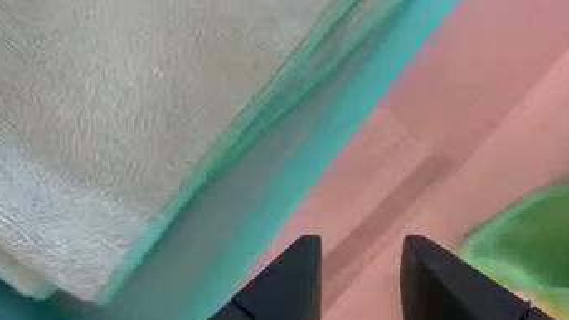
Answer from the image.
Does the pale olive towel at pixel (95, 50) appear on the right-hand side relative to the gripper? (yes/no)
no

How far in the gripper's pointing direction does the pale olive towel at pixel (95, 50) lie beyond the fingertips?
approximately 103 mm

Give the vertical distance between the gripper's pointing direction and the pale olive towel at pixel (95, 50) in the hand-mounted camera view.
up 30 mm

